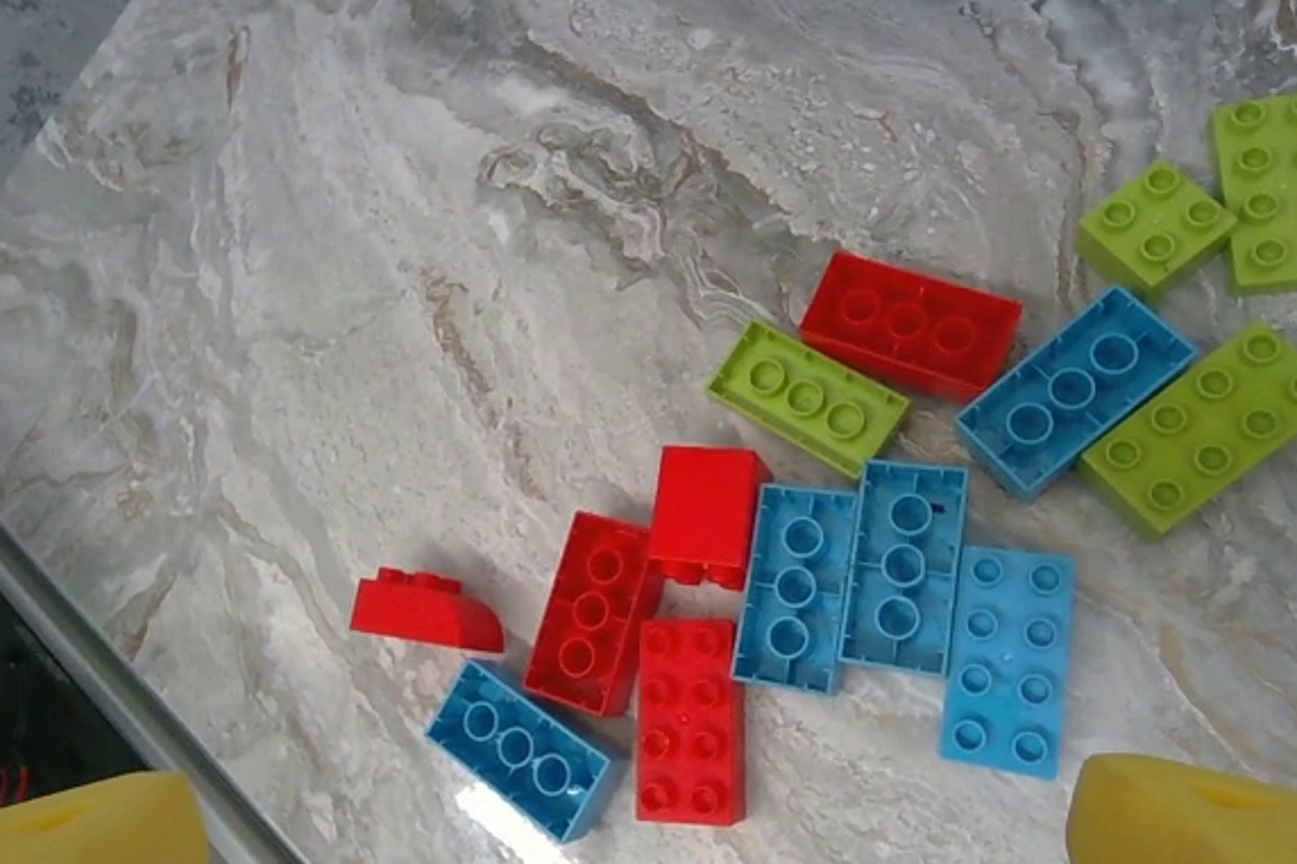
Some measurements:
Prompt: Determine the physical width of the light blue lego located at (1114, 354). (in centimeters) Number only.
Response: 3.1

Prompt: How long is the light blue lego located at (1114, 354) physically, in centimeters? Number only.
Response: 6.7

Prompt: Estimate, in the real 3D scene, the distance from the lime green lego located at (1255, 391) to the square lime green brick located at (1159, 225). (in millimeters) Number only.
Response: 59

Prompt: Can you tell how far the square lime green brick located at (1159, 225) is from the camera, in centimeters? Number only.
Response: 27.2

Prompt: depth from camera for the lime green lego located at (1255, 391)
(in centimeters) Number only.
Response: 25.1

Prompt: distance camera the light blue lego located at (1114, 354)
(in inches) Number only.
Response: 10.6

